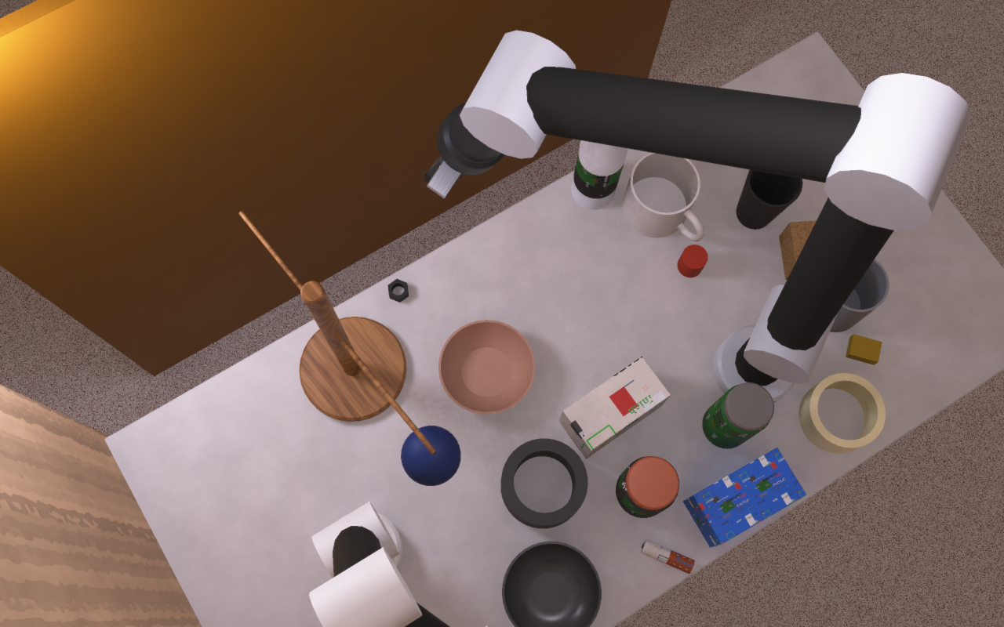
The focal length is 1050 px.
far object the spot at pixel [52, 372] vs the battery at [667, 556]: the spot at pixel [52, 372]
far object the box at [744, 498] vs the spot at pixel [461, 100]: the spot at pixel [461, 100]
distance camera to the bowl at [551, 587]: 1.29 m
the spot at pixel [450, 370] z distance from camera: 1.36 m
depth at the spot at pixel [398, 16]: 1.44 m
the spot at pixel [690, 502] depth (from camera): 1.29 m
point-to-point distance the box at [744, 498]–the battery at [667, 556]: 0.12 m
